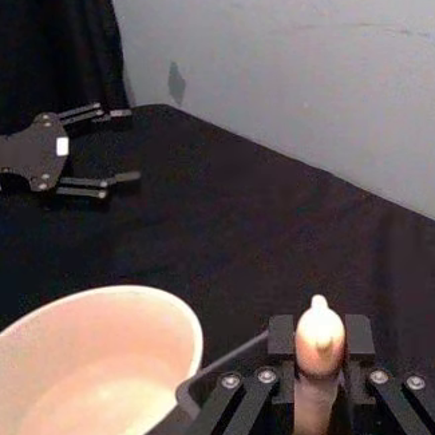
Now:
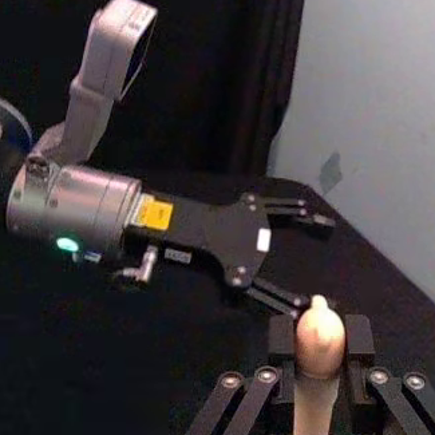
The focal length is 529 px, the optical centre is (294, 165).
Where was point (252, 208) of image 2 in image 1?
[47, 124]
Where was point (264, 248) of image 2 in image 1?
[63, 152]
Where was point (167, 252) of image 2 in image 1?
out of view
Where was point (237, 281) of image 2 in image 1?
[42, 186]
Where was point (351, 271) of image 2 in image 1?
[208, 157]
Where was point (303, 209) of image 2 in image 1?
[99, 110]
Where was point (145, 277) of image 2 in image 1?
out of view
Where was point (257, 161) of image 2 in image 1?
[115, 99]
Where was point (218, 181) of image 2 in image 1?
hidden
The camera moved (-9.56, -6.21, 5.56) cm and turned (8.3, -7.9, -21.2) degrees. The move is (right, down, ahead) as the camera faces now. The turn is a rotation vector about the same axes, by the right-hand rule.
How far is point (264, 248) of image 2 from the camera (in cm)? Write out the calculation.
Same point in image 1: (63, 152)
Lens distortion: small
With the camera's turn undone = (63, 152) rotated by (-8.3, 7.9, 21.2) degrees = (150, 160)
Disparity in x = 150 − 264 = -114 px
Pixels from centre = 150 − 294 = -144 px
Depth = (focal length × move right − pixels from centre × move ahead) ÷ disparity = (529 × (-9.56) − (-144) × 5.56) ÷ (-114) = (-5057.24 − (-800.64)) ÷ (-114) = -4256.6 ÷ (-114) = 37.3 cm
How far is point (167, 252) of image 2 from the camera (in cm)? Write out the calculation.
Same point in image 1: out of view, so can't triangulate
Depth by eye ≈ 35.7 cm
